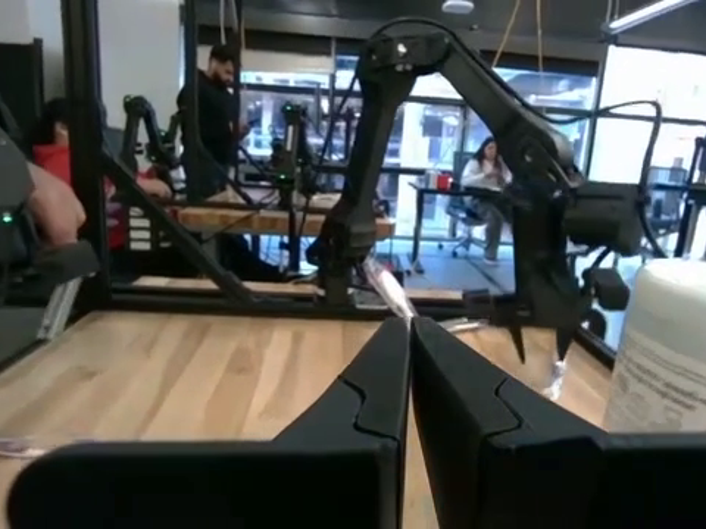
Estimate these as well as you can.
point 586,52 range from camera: 448.3 centimeters
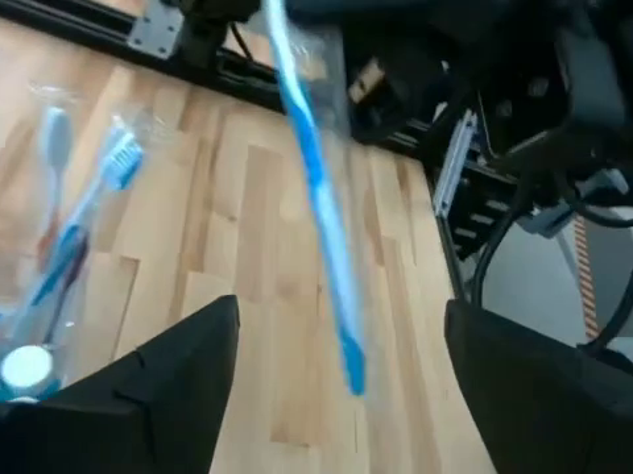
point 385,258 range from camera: 51.0 centimeters
